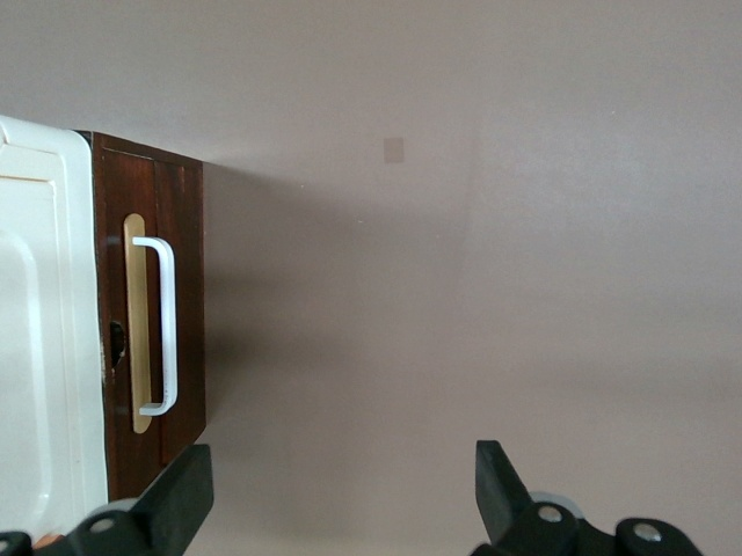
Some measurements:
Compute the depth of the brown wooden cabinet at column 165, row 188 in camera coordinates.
About 45.3 centimeters
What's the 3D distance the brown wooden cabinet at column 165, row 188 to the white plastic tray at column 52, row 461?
About 26.1 centimeters
